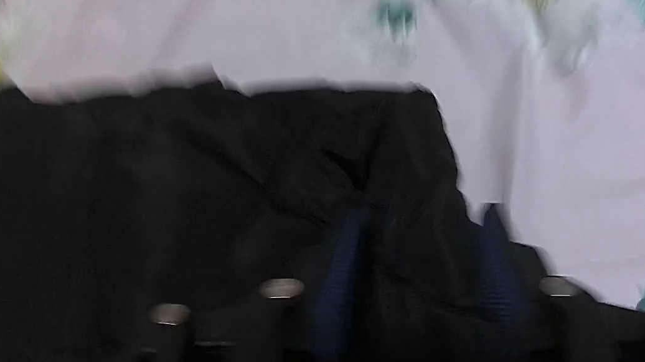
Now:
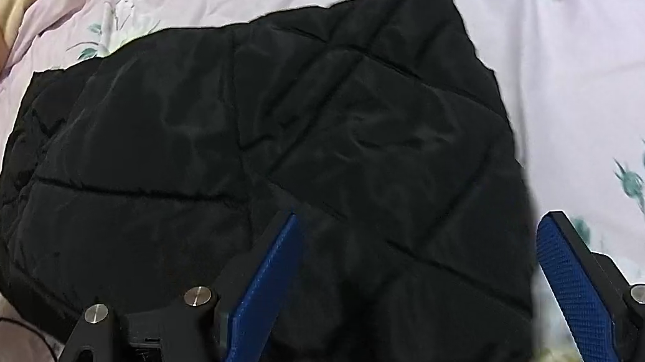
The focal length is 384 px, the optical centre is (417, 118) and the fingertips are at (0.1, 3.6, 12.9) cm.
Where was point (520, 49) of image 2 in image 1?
[511, 152]
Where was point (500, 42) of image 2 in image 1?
[479, 128]
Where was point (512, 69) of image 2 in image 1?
[493, 174]
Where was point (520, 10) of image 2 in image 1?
[512, 90]
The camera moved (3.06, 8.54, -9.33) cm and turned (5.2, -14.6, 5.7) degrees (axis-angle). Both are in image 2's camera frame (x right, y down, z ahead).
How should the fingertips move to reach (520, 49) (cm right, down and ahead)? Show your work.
In image 1: (511, 152)
Lens distortion: small
Without the rotation = (511, 152) rotated by (-5.2, 14.6, -5.7) degrees = (631, 177)
Parallax in y = 177 − 49 = 128 px
Pixels from centre = 177 − 118 = 59 px
Depth = (focal length × move down − pixels from centre × move ahead) ÷ parallax = (384 × 8.54 − 59 × (-9.33)) ÷ 128 = (3279.36 − (-550.47)) ÷ 128 = 3829.83 ÷ 128 = 29.9 cm
Right of the camera ≈ 8.4 cm
Down from the camera ≈ -5.6 cm
Offset = (right, down, depth) − fingertips = (8.4, -5.6, 29.9) − (0.1, 3.6, 12.9) = (8.3, -9.2, 17.0) cm
If I closed now, would that point be between the fingertips? no
